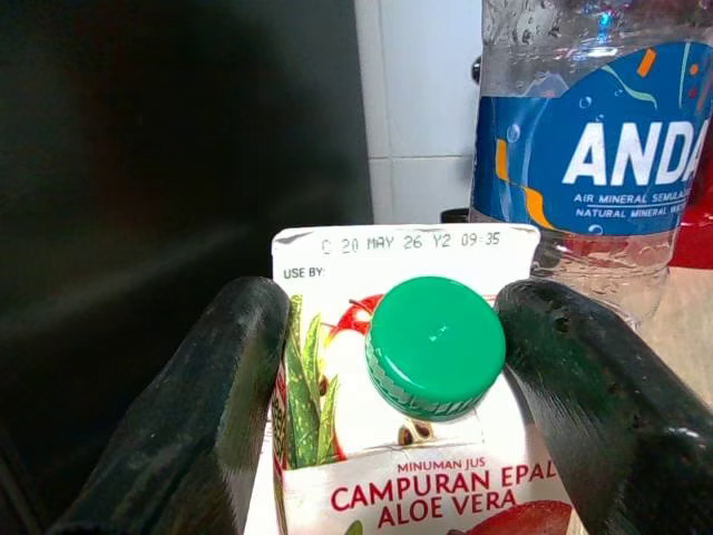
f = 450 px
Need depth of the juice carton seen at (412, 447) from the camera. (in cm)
Approximately 9.1 centimeters

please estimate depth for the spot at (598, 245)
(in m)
Approximately 0.119 meters

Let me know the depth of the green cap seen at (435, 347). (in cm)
Approximately 8.9 centimeters

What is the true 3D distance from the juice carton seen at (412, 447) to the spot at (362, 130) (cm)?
Approximately 48.0 centimeters

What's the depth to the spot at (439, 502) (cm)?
Approximately 9.1 centimeters

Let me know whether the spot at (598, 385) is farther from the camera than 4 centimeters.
Yes

